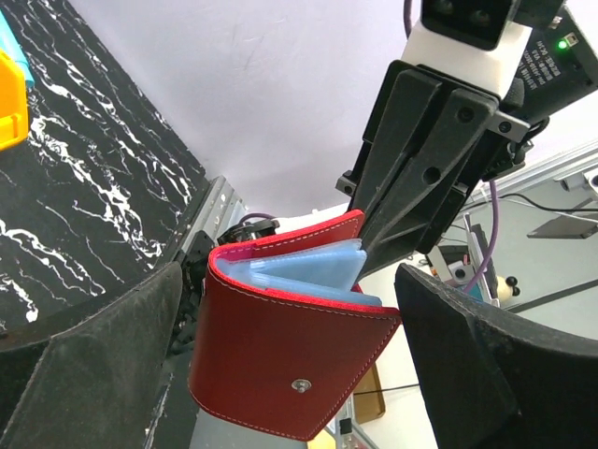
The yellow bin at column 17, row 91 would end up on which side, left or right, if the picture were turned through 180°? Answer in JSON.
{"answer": "right"}
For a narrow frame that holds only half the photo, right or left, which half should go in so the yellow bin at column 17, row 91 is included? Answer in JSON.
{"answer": "left"}
